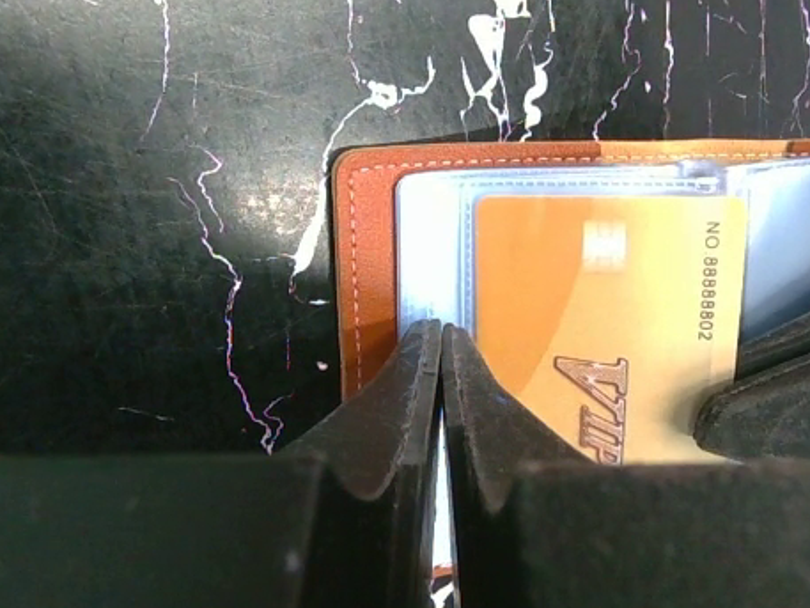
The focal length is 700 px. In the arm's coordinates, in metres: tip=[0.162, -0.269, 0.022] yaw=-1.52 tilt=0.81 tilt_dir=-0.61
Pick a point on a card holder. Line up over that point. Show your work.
Card holder: pixel (369, 243)
Spot straight below the gripper: (419, 330)
Gap right in the picture ≈ -0.013 m
Gap up in the picture ≈ 0.023 m
Picture right, in the arm's axes = (cos(yaw), sin(yaw)) = (cos(-1.52), sin(-1.52)) = (0.051, -0.999)
Picture up, in the arm's axes = (-sin(yaw), cos(yaw)) = (0.999, 0.051)
Move = gap right × picture right + gap up × picture up = -0.013 × (0.051, -0.999) + 0.023 × (0.999, 0.051) = (0.022, 0.014) m
Goal = tip + move = (0.162, -0.269) + (0.022, 0.014) = (0.184, -0.255) m
Length of the move = √(0.022² + 0.014²) = 0.026 m
Already lined up (within 0.02 m)? 0.026 ≥ 0.02, so no
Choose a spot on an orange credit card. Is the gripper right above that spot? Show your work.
Orange credit card: pixel (603, 334)
Spot straight below the gripper: (419, 330)
Gap right in the picture ≈ 0.028 m
Gap up in the picture ≈ 0.003 m
Picture right, in the arm's axes = (cos(yaw), sin(yaw)) = (cos(-1.52), sin(-1.52)) = (0.051, -0.999)
Picture up, in the arm's axes = (-sin(yaw), cos(yaw)) = (0.999, 0.051)
Move = gap right × picture right + gap up × picture up = 0.028 × (0.051, -0.999) + 0.003 × (0.999, 0.051) = (0.004, -0.028) m
Goal = tip + move = (0.162, -0.269) + (0.004, -0.028) = (0.166, -0.297) m
Length of the move = √(0.004² + (-0.028)²) = 0.028 m
Lined up (within 0.02 m)? 0.028 ≥ 0.02, so no
